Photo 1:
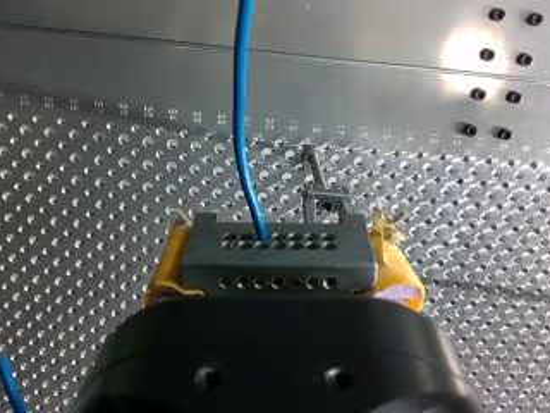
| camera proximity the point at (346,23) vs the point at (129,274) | point at (346,23) |
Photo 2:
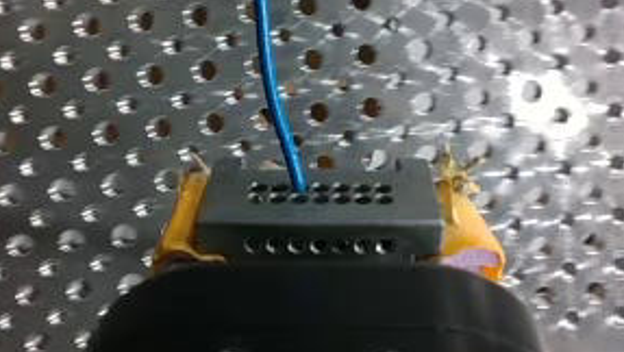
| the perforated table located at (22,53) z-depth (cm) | 23.9 |
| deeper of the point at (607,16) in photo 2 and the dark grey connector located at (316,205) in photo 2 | point at (607,16) in photo 2 |
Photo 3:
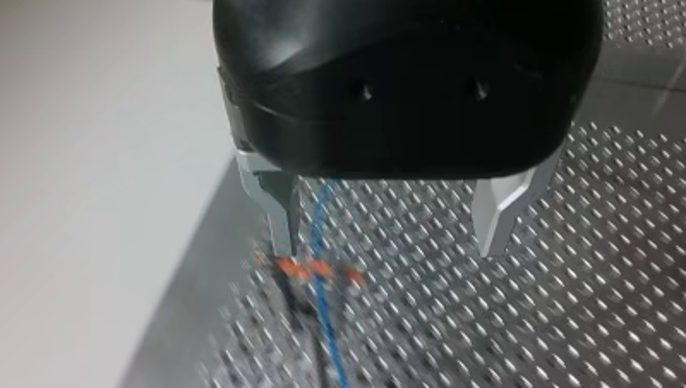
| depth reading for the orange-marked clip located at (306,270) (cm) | 38.2 |
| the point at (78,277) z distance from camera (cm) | 38.3 |
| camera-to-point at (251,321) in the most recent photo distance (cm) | 35.8 |
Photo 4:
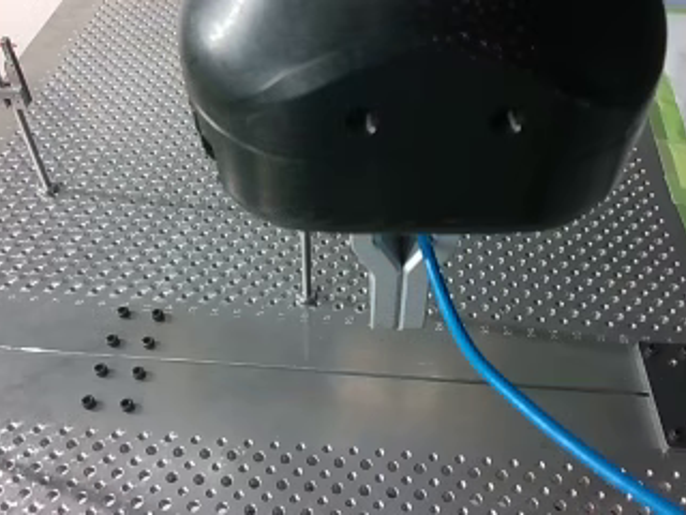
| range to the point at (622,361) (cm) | 55.2 |
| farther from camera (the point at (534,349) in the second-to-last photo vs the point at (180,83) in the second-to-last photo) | point at (180,83) in the second-to-last photo |
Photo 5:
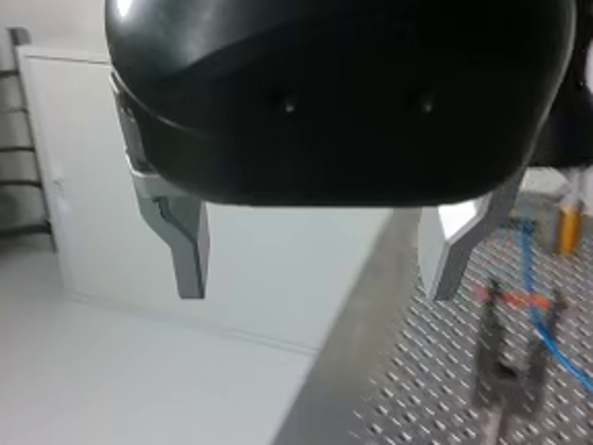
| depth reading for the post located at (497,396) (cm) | 29.9 |
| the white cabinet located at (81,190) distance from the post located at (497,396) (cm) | 152.4 |
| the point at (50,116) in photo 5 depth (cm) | 159.2 |
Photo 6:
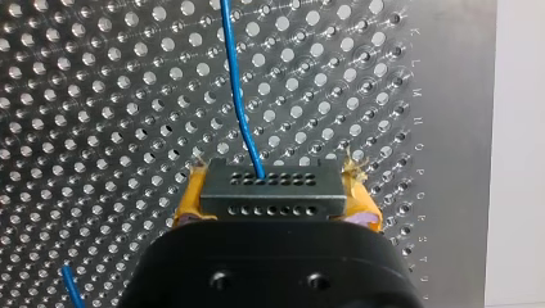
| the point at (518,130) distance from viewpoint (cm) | 27.5 |
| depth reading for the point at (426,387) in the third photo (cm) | 32.8 |
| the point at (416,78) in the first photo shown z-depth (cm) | 41.7 |
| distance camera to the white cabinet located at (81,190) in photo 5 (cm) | 165.8 |
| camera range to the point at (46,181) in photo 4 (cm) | 67.1 |
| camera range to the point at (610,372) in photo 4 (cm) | 54.3 |
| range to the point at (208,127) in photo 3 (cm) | 48.3 |
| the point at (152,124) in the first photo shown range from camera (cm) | 42.7 |
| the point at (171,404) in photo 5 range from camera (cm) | 145.8 |
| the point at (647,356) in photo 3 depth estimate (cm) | 34.1 |
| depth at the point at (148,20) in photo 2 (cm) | 23.9 |
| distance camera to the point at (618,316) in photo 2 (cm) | 25.6 |
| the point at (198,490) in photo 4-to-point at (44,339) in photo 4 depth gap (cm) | 8.7 |
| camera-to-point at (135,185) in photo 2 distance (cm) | 24.8 |
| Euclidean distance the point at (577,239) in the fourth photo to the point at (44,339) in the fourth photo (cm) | 50.4 |
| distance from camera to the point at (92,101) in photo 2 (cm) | 24.2 |
